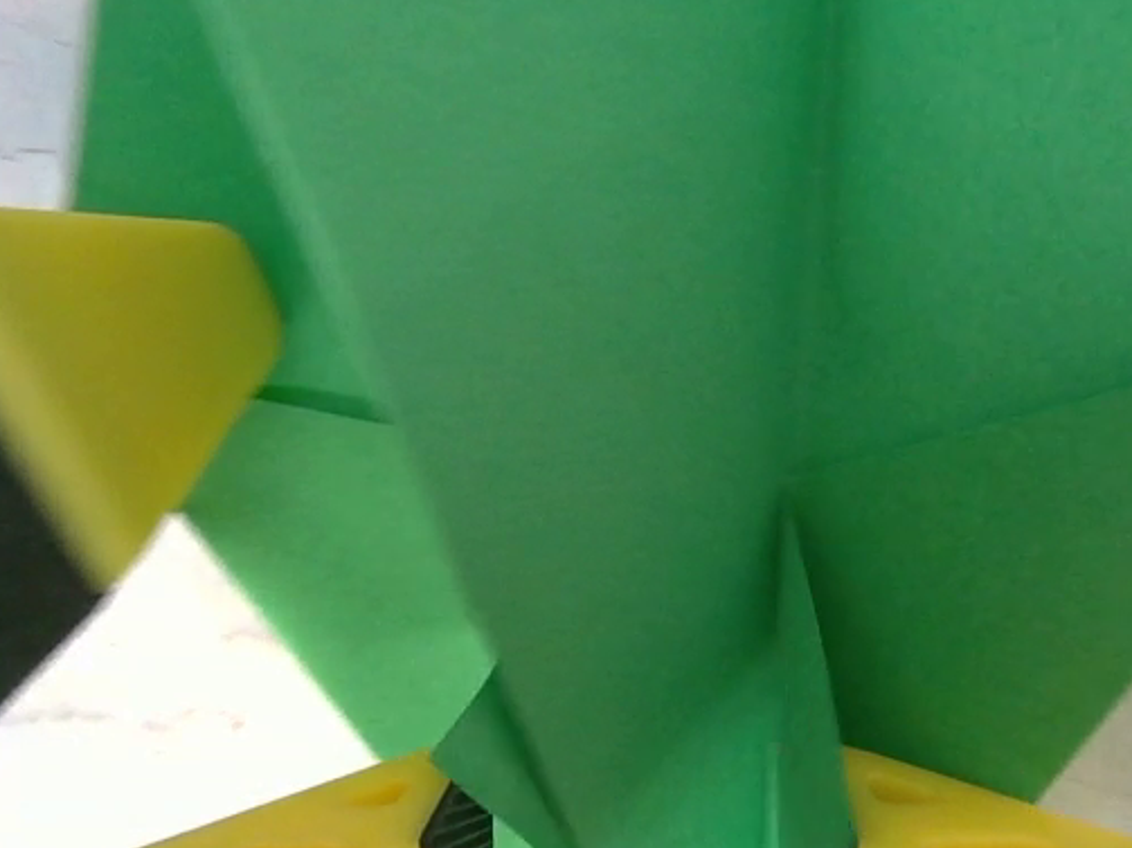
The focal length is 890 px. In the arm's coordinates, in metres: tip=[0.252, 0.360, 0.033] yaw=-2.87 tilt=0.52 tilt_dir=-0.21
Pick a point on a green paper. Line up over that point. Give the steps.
Green paper: at (1004, 567)
Spot straight below the gripper: (636, 790)
Gap right in the image ≈ 0.033 m
Gap up in the image ≈ 0.027 m
Image right, in the arm's axes = (cos(yaw), sin(yaw)) = (cos(-2.87), sin(-2.87)) = (-0.963, -0.268)
Image up, in the arm's axes = (-sin(yaw), cos(yaw)) = (0.268, -0.963)
Move = gap right × image right + gap up × image up = 0.033 × (-0.963, -0.268) + 0.027 × (0.268, -0.963) = (-0.025, -0.035) m
New position = tip + move = (0.252, 0.360) + (-0.025, -0.035) = (0.227, 0.325) m
Distance to move = √((-0.025)² + (-0.035)²) = 0.043 m
Lined up already (within 0.02 m)? 0.043 ≥ 0.02, so no
